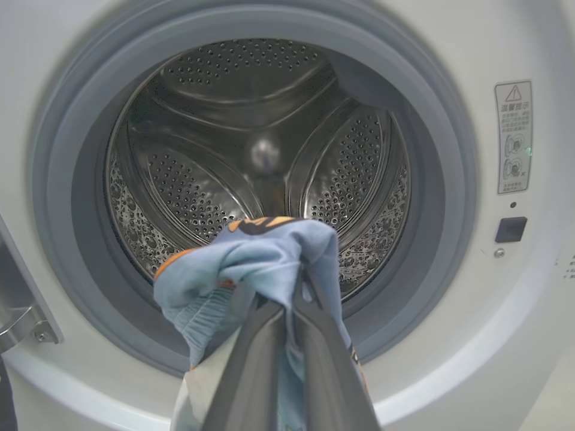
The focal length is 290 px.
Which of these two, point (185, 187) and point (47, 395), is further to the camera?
point (185, 187)

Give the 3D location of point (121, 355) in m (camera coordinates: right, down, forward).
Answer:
(-0.154, 0.130, 0.263)

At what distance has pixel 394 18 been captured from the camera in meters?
0.174

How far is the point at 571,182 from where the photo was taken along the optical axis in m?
0.225

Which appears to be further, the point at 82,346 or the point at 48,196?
the point at 82,346

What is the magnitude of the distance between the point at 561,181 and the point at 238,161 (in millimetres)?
465

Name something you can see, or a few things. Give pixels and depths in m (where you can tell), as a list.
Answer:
- bunched garment (252, 257)
- steel drum (259, 144): 0.553 m

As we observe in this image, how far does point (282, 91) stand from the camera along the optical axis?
0.520 m

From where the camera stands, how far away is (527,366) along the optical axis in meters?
0.300

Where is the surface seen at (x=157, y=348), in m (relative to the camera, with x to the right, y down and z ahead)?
(-0.121, 0.123, 0.265)

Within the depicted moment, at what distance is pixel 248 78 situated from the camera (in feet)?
1.668

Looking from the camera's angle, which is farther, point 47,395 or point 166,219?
point 166,219

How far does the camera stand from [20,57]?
0.168 meters

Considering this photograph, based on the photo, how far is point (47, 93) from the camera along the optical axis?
178mm

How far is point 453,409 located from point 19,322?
16.96 inches

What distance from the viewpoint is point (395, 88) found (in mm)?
198

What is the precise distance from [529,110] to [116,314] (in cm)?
36.2

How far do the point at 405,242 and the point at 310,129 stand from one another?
1.032 feet
